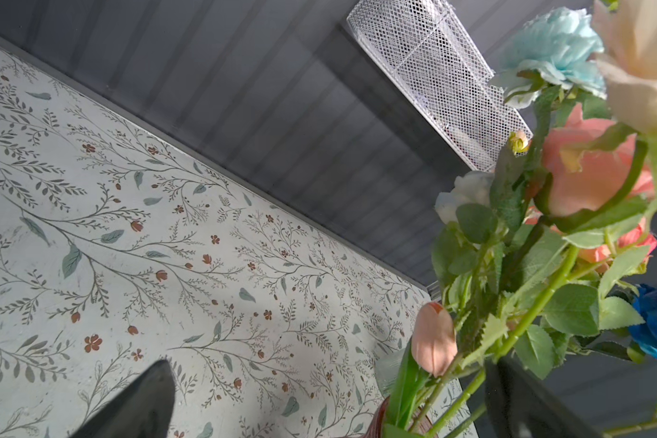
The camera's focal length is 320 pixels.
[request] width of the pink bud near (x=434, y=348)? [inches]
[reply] 1.2 in
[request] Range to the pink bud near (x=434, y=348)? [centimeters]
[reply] 22.6 cm
